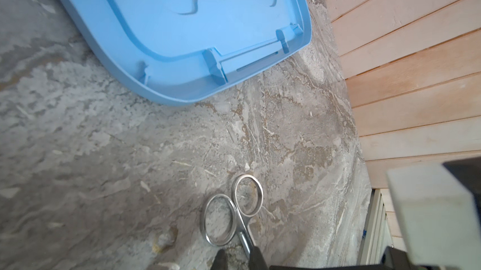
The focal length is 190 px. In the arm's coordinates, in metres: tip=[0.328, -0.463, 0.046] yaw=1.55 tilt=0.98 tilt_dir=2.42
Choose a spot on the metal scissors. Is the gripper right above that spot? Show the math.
Metal scissors: at (241, 217)
Going straight down, the gripper lands at: (202, 248)
Error right in the picture ≈ 0.030 m
Error up in the picture ≈ 0.015 m
Picture right, in the arm's axes = (cos(yaw), sin(yaw)) = (cos(1.55), sin(1.55)) = (0.021, 1.000)
Picture up, in the arm's axes = (-sin(yaw), cos(yaw)) = (-1.000, 0.021)
Move = error right × picture right + error up × picture up = 0.030 × (0.021, 1.000) + 0.015 × (-1.000, 0.021) = (-0.014, 0.030) m
Goal = tip + move = (0.328, -0.463) + (-0.014, 0.030) = (0.314, -0.433) m
Length of the move = √((-0.014)² + 0.030²) = 0.033 m
Lined up (within 0.02 m)? 0.033 ≥ 0.02, so no
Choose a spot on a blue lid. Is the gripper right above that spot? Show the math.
Blue lid: at (183, 36)
Going straight down, the gripper lands at: (202, 248)
Error right in the picture ≈ -0.026 m
Error up in the picture ≈ 0.118 m
Picture right, in the arm's axes = (cos(yaw), sin(yaw)) = (cos(1.55), sin(1.55)) = (0.021, 1.000)
Picture up, in the arm's axes = (-sin(yaw), cos(yaw)) = (-1.000, 0.021)
Move = error right × picture right + error up × picture up = -0.026 × (0.021, 1.000) + 0.118 × (-1.000, 0.021) = (-0.119, -0.024) m
Goal = tip + move = (0.328, -0.463) + (-0.119, -0.024) = (0.209, -0.487) m
Length of the move = √((-0.119)² + (-0.024)²) = 0.121 m
Lined up (within 0.02 m)? 0.121 ≥ 0.02, so no
